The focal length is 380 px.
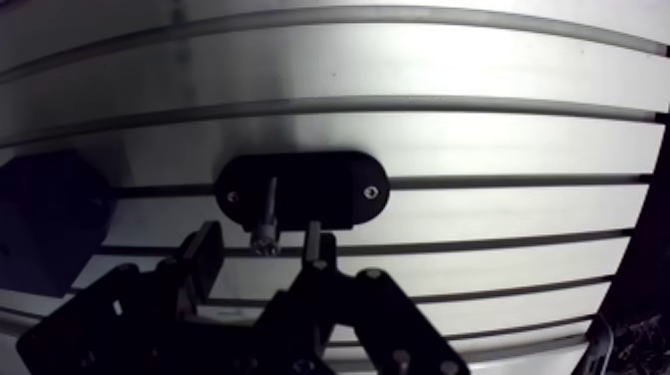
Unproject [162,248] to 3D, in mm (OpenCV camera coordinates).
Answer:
(-127, 38, 267)

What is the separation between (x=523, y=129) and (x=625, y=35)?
10.5cm

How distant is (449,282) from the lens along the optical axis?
269 millimetres

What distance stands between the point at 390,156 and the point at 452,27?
0.272ft

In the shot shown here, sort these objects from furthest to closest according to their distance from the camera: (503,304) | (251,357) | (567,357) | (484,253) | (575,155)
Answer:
(567,357)
(503,304)
(484,253)
(575,155)
(251,357)

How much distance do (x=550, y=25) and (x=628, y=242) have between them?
0.208m

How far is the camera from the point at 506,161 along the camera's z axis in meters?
0.220

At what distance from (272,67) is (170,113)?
72mm

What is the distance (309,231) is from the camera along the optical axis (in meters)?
0.165

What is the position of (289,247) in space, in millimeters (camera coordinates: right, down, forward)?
(-28, 34, 259)

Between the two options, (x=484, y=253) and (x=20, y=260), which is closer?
(x=20, y=260)

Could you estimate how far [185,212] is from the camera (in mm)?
244

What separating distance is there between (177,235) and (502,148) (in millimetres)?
223

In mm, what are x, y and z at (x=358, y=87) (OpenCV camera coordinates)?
(15, -60, 201)

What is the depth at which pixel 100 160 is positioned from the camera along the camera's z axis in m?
0.225

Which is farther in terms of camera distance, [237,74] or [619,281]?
[619,281]

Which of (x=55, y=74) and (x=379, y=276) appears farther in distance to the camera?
(x=55, y=74)

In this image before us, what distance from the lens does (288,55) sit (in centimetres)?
19.3

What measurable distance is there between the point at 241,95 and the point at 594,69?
0.216 m

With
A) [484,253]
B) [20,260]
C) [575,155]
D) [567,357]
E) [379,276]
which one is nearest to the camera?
[379,276]

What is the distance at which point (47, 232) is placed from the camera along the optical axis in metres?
0.186

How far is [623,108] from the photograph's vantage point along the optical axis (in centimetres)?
20.4

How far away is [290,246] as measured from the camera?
0.852 ft
